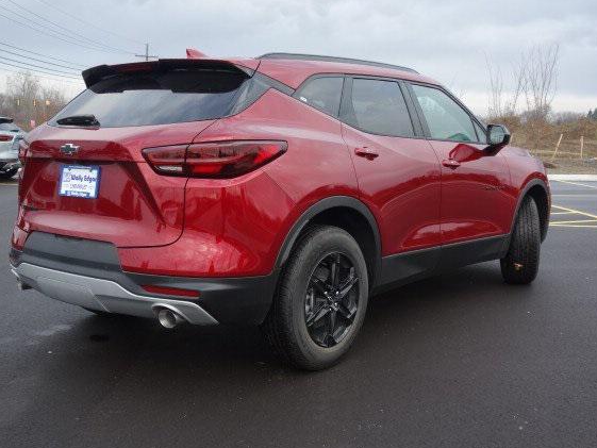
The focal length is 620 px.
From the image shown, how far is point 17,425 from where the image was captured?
2759mm

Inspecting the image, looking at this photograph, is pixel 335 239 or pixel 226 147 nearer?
pixel 226 147

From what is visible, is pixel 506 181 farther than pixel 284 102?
Yes

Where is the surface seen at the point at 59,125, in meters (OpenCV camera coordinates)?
(-1.31, -0.54, 3.38)

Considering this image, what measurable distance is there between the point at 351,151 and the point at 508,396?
150 centimetres

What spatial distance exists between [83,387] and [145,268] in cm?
82

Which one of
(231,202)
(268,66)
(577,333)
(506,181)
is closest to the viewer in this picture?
(231,202)

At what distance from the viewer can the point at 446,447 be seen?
2.63m

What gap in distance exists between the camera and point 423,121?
4252 mm

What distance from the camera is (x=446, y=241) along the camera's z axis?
428 cm

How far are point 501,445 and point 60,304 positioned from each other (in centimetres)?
326

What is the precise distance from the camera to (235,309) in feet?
9.53

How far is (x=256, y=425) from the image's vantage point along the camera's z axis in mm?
2800

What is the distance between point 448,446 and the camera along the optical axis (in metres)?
2.63

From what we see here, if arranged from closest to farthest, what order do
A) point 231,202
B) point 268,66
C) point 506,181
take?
point 231,202
point 268,66
point 506,181

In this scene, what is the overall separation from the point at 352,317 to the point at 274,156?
1.13 metres

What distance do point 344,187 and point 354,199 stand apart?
0.12m

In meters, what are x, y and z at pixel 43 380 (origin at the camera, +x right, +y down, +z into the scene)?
(-1.34, 0.82, 3.24)

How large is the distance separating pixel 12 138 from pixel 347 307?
42.9ft

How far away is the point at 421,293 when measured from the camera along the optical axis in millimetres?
5174

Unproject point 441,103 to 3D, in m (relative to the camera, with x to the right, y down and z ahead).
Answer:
(1.06, -0.89, 4.61)

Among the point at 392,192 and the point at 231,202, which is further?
the point at 392,192

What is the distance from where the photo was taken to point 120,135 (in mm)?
2944
